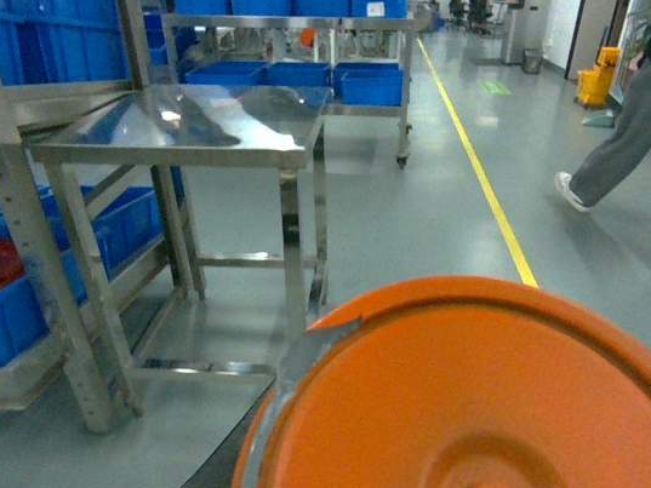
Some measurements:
So how far away from us is pixel (20, 56) in this picture in m? A rough figure will do.
=> 1.14
Length of the straight line joining pixel (124, 372) and pixel (256, 443) in m? A rough figure will do.
=> 1.31
Please tell me the depth of pixel (41, 331) as seen from the camera. Measure in m. A rough figure will do.
=> 1.14
How far does the camera sit from pixel (256, 443) in m? A rough figure will do.
=> 0.10
Say the depth of pixel (452, 365). Measure in m. A rough figure will do.
=> 0.10
Pixel (456, 434): less than 0.069 m from camera? Answer yes or no.
=> no
What is the depth value of pixel (261, 451) in m? A rough figure will do.
=> 0.10
Tell me the distance from the viewpoint to pixel (124, 372). Measure in m. A rough figure will do.
=> 1.27
